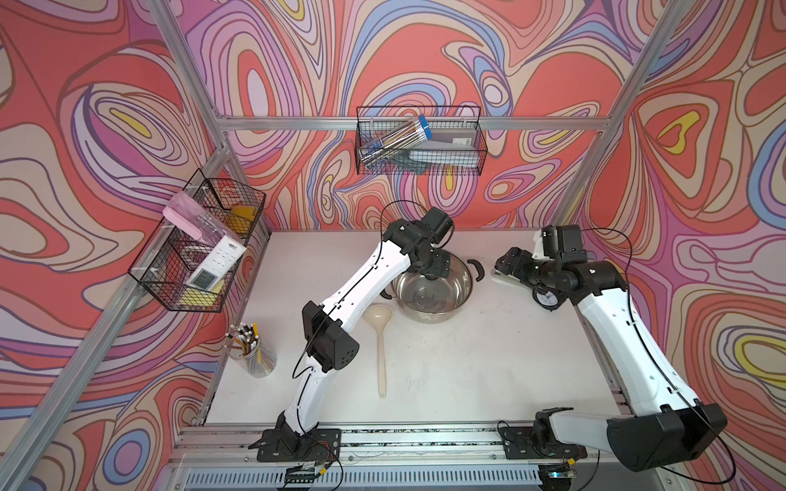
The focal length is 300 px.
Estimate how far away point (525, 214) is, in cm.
122.3
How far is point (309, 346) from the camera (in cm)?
57.0
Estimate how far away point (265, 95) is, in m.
0.865
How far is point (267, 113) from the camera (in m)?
0.904
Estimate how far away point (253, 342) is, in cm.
74.9
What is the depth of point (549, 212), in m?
1.213
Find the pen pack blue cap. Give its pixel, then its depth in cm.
(417, 130), 79.0 cm
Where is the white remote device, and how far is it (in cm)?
(226, 254), 69.5 cm
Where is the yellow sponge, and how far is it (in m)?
(197, 296), 0.652 m
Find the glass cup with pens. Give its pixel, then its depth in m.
(245, 338), 0.750 m
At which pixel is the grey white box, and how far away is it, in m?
(447, 147), 0.896 m
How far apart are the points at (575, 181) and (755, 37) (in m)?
0.536
